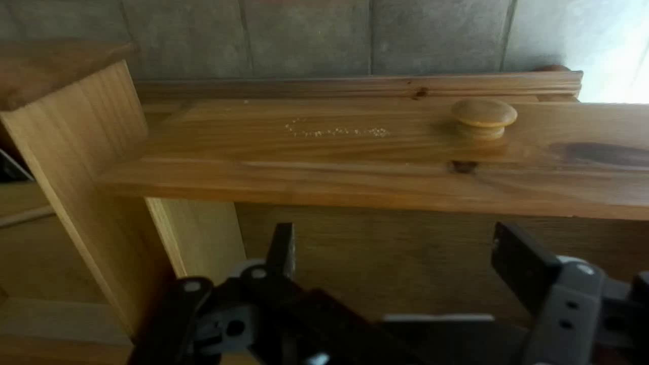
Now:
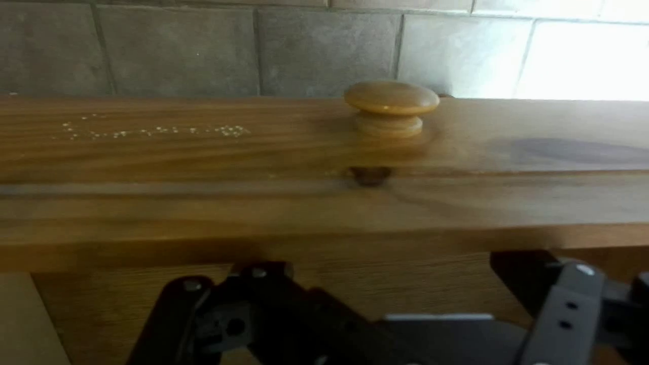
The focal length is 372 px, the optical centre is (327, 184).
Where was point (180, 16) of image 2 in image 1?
out of view
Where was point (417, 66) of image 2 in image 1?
[529, 36]
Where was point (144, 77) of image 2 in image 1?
[275, 54]
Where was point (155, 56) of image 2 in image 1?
[285, 35]
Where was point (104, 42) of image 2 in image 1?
[246, 25]
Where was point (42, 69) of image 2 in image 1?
[200, 49]
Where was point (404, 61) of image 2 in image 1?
[515, 31]
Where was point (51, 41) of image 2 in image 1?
[208, 26]
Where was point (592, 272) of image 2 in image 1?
on the gripper
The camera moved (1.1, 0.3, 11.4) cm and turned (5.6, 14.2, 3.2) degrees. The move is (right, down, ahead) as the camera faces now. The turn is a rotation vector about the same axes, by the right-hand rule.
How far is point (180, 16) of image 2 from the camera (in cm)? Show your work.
Same point in image 1: out of view, so can't triangulate
Depth by eye ≈ 74.1 cm
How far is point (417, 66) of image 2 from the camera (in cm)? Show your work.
Same point in image 1: (529, 36)
Lens distortion: small
With the camera's turn undone = (529, 36) rotated by (-5.6, -14.2, -3.2) degrees = (411, 81)
Disparity in y = 81 - 66 = 15 px
Pixels from centre = 81 - 184 = -103 px
Depth = (focal length * move down - pixels from centre * move ahead) / disparity = (372 * 0.3 - (-103) * 11.4) / 15 = (111.6 - (-1174.2)) / 15 = 1285.8 / 15 = 85.7 cm
